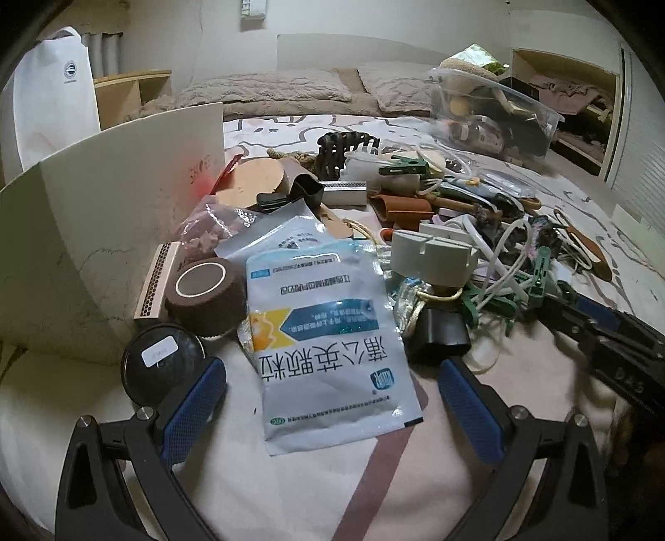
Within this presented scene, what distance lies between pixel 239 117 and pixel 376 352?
2.906ft

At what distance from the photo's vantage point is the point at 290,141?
1.514 feet

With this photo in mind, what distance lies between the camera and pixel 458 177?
9.74 inches

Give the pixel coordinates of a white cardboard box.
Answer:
[104,232]

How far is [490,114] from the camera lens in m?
0.43

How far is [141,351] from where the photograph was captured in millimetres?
97

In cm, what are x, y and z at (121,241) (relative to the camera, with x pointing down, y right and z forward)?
(-2.2, -10.5, 9.6)

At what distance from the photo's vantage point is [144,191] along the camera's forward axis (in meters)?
0.11

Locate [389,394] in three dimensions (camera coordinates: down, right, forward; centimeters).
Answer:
(4.7, 2.6, 10.0)

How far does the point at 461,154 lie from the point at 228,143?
0.52 m

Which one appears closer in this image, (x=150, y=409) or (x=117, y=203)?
(x=150, y=409)

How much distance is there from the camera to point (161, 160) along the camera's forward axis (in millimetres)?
128

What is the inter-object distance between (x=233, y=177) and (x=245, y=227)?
9.4cm

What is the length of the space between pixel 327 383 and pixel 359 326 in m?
0.03

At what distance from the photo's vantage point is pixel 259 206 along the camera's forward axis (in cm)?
17.4

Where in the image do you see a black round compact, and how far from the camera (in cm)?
(160, 362), 9.5 cm

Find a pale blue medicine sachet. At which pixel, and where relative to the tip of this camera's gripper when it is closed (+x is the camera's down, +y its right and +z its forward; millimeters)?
(328, 354), offset (-6, 0, -29)

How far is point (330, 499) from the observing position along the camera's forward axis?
0.07 metres

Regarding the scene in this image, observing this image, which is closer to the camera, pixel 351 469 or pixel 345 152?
pixel 351 469

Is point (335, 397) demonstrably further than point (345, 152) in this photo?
No

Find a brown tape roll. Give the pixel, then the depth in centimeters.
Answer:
[205, 296], 11.3 centimeters
